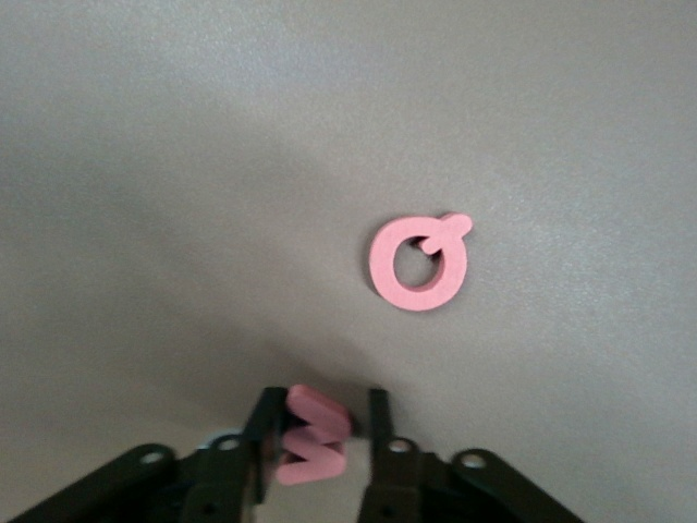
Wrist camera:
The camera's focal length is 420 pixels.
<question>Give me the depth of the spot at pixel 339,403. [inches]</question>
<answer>6.1 inches.</answer>
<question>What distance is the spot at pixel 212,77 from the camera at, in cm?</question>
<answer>14.0 centimeters.</answer>
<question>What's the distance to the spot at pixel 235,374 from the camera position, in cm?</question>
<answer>15.4 centimeters.</answer>
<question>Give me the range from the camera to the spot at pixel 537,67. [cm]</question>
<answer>14.0 centimeters.</answer>
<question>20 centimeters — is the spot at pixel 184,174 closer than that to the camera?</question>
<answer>Yes.</answer>
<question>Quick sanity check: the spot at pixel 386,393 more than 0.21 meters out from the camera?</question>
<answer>No.</answer>
